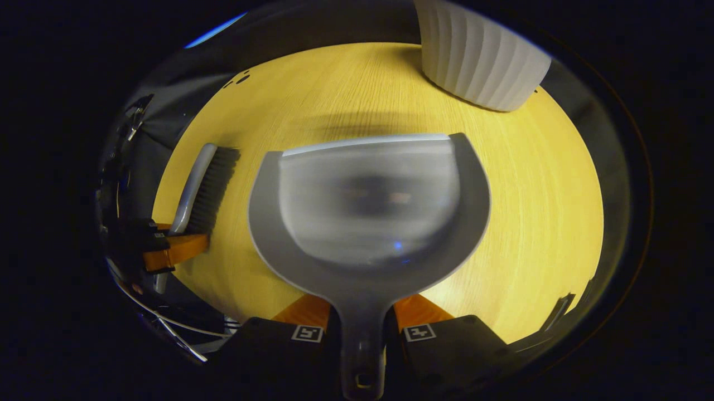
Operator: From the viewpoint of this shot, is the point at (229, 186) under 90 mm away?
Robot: no
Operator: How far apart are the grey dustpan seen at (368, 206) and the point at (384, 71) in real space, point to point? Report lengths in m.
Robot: about 0.280 m
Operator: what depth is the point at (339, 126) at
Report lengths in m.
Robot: about 0.206 m
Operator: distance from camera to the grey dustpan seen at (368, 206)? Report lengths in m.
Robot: about 0.152 m
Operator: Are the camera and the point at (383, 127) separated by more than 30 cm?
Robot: no
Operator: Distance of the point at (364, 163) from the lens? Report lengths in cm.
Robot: about 15.8 cm
